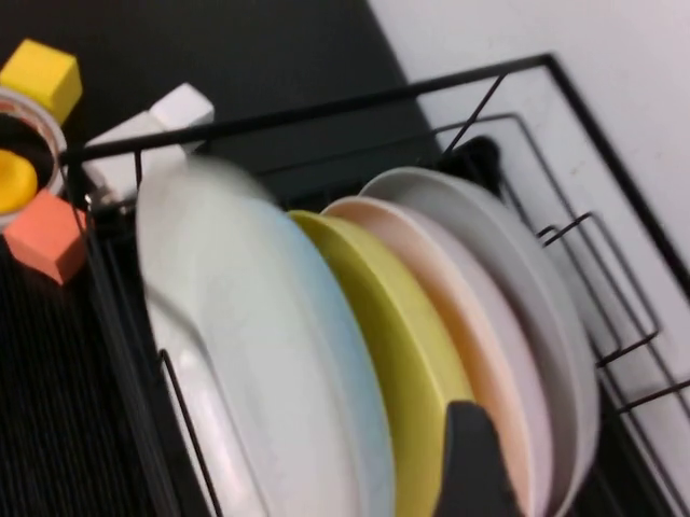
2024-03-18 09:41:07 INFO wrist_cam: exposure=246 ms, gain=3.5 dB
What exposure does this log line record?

246 ms

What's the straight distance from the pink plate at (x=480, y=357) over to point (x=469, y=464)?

15.8 cm

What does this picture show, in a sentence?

It shows a close, tilted view of a row of coloured dishes upright in a rack, with a few small blocks off to one side.

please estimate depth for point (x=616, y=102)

39.8 cm

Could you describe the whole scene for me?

Several dishes in different pale and bright colours stand on edge, side by side, in a black wire rack. At the left, some small yellow, orange and white blocks and a round item lie on a dark surface. A plain pale surface fills the upper right, and a blurry dark shape pokes in at the bottom.

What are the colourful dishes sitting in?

They are standing in a black wire rack.

